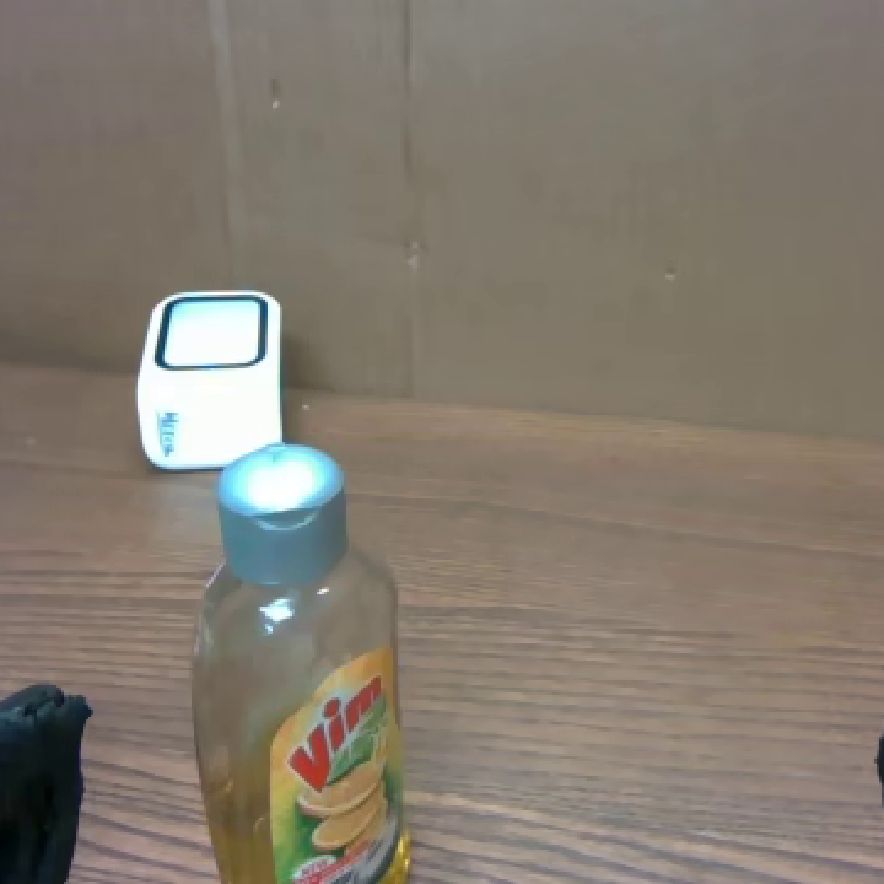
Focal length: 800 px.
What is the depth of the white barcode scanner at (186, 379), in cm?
50.3
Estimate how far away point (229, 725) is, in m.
0.202
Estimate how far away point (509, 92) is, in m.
0.547
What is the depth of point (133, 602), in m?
0.404
